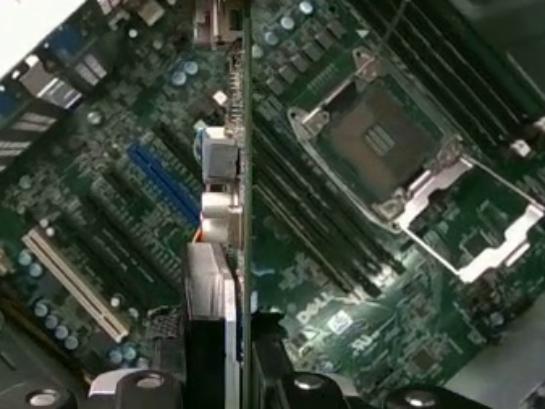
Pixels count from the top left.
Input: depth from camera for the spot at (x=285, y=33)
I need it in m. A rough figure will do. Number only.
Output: 0.39
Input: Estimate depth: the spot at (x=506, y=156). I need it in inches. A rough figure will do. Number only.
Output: 16
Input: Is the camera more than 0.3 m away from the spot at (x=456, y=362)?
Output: yes
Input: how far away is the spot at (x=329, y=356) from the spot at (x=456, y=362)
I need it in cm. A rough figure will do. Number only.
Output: 8
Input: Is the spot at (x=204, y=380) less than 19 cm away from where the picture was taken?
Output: yes
